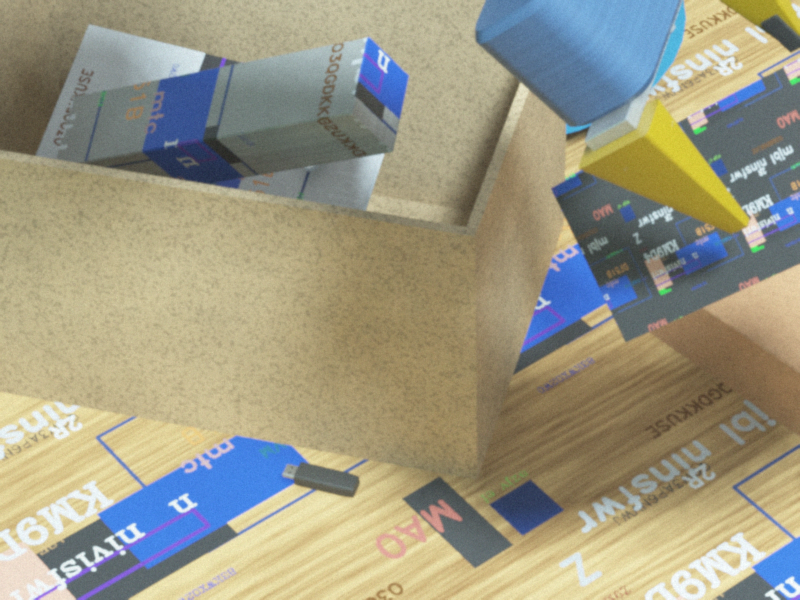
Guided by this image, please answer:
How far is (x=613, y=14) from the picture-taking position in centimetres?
101.3

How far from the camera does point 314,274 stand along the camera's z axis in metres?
1.358

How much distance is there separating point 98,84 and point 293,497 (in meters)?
0.249

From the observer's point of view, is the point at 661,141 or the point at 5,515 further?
the point at 5,515

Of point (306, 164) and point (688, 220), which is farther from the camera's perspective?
point (306, 164)

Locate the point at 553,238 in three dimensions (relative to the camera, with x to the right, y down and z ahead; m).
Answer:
(0.085, -0.034, 1.539)

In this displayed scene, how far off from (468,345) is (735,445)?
16.9cm

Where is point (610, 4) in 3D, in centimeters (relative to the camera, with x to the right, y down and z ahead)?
(7.7, -10.7, 101.3)

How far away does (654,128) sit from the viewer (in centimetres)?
101.4

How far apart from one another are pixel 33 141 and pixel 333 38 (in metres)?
0.186

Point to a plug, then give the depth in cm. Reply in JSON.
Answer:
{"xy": [323, 479], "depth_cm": 142.2}

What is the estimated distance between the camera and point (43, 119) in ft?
5.166

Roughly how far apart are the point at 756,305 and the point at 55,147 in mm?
376

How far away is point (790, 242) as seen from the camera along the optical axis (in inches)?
42.07

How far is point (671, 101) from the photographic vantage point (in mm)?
1641

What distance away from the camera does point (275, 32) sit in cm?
151.9

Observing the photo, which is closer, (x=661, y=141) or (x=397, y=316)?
(x=661, y=141)

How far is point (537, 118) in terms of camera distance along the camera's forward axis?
1.424 m
